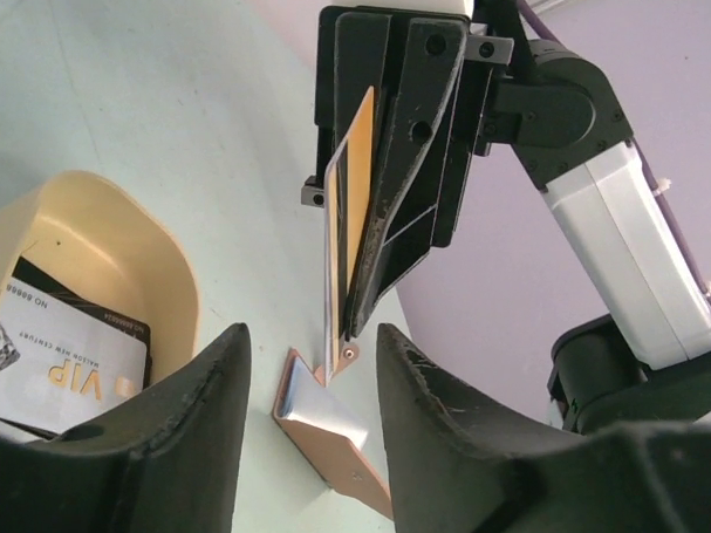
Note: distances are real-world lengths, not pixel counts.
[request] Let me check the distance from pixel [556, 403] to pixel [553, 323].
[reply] Just about 45.6 cm.
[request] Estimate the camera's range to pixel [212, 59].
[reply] 49.8 cm from the camera.
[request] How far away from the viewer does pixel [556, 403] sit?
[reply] Approximately 44.9 cm.
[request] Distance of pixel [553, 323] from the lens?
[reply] About 87.6 cm from the camera.
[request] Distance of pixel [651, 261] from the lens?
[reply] That's 33.3 cm.
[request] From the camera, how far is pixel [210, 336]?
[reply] 33.9 cm, roughly.
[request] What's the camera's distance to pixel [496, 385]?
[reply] Around 90.3 cm.
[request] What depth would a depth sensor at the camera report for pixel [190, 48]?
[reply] The depth is 45.7 cm.
